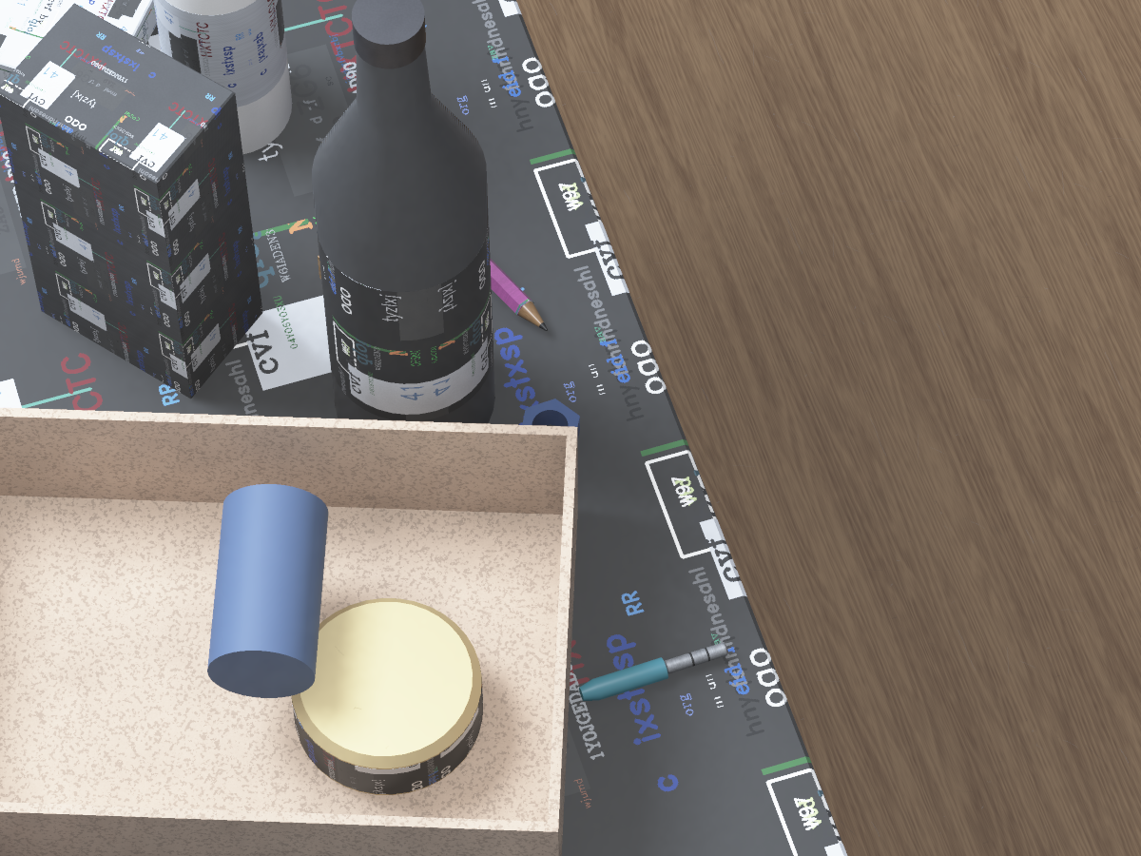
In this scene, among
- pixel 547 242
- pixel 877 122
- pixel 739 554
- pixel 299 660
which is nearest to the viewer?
pixel 299 660

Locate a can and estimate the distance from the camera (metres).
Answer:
(390,697), 1.829 metres

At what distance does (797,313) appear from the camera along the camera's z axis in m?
3.079

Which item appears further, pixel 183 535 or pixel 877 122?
pixel 877 122

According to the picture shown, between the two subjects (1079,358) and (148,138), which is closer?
(148,138)

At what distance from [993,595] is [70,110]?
128.1cm

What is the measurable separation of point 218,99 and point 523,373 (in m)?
0.227

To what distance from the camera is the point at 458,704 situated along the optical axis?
5.996 ft

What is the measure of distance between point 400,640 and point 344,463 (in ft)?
0.303

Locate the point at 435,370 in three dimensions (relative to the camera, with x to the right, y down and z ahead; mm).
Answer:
(-61, -26, 1866)

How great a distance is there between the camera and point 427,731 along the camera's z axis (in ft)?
5.973

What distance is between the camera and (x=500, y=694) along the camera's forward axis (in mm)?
1869

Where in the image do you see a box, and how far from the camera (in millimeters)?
(132, 199), 1823 millimeters

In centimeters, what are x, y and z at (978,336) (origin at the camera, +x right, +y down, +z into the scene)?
(30.3, -6.8, 306.8)

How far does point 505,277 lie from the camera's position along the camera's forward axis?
6.480ft

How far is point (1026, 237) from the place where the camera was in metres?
3.113

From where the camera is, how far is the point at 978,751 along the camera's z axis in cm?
289.3

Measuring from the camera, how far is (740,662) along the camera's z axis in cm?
188.0

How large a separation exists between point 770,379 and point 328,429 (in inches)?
47.99
